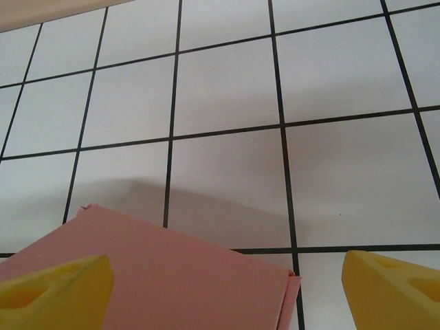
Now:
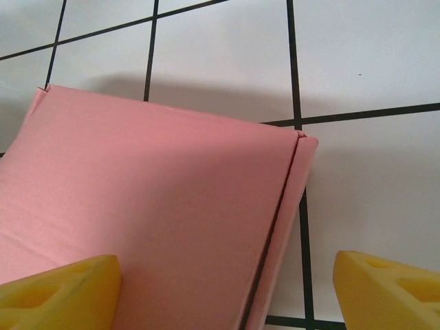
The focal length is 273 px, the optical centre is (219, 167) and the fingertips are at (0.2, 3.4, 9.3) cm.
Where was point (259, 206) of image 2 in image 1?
out of view
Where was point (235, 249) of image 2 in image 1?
out of view
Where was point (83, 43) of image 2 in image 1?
[106, 151]
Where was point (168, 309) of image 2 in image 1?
out of view
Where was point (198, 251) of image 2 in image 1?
out of view
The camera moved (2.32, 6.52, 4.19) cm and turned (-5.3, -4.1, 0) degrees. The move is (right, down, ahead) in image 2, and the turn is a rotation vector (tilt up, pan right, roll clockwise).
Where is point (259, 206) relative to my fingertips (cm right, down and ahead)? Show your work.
Same point in image 1: out of view, so can't triangulate
Depth ≈ 9.7 cm
Right of the camera = (x − centre x) × depth ÷ focal length = (259 − 219) × 9.7 ÷ 273 = 1.4 cm
Down from the camera = (y − centre y) × depth ÷ focal length = (206 − 167) × 9.7 ÷ 273 = 1.4 cm
From the fingertips = (right, down, depth) − fingertips = (1.4, 1.4, 9.7) − (0.2, 3.4, 9.3) = (1.2, -2.0, 0.4) cm
Between the fingers? maybe
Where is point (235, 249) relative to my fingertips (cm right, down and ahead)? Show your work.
Same point in image 1: out of view, so can't triangulate
Depth ≈ 9.3 cm
Right of the camera = (x − centre x) × depth ÷ focal length = (235 − 219) × 9.3 ÷ 273 = 0.5 cm
Down from the camera = (y − centre y) × depth ÷ focal length = (249 − 167) × 9.3 ÷ 273 = 2.8 cm
From the fingertips = (right, down, depth) − fingertips = (0.5, 2.8, 9.3) − (0.2, 3.4, 9.3) = (0.3, -0.6, 0.0) cm
Between the fingers? yes
